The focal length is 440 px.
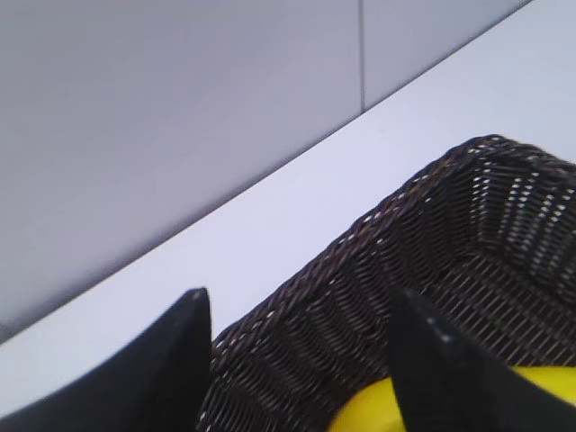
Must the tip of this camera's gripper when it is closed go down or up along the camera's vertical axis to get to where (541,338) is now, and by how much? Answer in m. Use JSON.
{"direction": "down", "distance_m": 0.065}

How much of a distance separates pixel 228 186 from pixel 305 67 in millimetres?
138

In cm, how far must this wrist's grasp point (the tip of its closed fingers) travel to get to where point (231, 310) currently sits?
23.0

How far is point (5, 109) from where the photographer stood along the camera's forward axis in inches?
11.58

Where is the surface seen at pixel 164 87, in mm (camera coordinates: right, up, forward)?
(-101, 93, 363)

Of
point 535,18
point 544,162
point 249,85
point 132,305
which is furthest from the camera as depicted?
point 535,18

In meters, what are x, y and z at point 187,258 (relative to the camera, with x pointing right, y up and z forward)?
(-0.084, -0.048, 0.369)

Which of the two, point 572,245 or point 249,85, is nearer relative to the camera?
point 572,245

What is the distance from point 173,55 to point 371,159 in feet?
0.660

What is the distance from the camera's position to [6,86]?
285 millimetres

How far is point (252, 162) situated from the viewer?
1.477ft

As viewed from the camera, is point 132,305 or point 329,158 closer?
point 132,305

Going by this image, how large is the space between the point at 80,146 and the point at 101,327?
0.467 feet

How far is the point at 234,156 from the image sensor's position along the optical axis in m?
0.432

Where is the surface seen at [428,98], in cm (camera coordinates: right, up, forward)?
(14.9, 10.9, 47.0)

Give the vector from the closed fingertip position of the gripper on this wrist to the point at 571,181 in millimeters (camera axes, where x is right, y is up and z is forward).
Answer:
(178, 44, 165)

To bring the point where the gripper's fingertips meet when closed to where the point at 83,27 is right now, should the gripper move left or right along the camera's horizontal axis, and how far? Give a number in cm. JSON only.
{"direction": "left", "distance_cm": 13.8}

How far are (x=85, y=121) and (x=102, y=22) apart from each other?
77 mm

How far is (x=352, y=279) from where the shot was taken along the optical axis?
0.283 metres

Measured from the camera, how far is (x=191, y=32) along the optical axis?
344mm

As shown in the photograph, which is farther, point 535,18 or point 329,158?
point 535,18

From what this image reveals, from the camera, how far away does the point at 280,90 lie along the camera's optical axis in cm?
42.3

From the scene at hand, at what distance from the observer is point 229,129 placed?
42.1 cm

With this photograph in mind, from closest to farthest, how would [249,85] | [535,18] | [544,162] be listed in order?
[544,162] → [249,85] → [535,18]

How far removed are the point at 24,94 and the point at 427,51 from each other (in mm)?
415

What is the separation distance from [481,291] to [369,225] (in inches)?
4.59

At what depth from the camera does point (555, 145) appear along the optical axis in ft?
1.388
